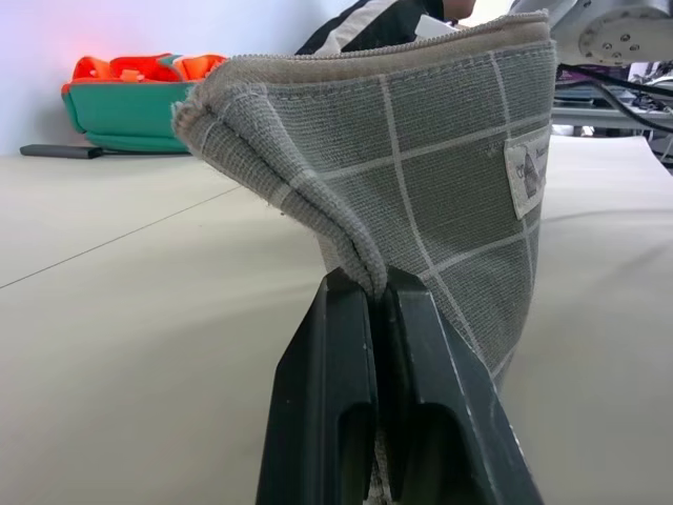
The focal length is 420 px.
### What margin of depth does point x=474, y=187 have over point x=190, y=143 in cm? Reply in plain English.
Point x=474, y=187 is more remote from the camera than point x=190, y=143 by 4.4 centimetres.

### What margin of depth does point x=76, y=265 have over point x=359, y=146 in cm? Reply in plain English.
Point x=76, y=265 is more remote from the camera than point x=359, y=146 by 16.3 centimetres.

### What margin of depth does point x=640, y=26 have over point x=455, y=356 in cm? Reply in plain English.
Point x=640, y=26 is more remote from the camera than point x=455, y=356 by 20.3 centimetres.

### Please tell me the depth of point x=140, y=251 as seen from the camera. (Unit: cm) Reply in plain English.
The distance from the camera to point x=140, y=251 is 28.6 centimetres.

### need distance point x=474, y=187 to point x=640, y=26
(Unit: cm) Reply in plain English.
Measured point to point, point x=474, y=187 and point x=640, y=26 are 24.9 centimetres apart.

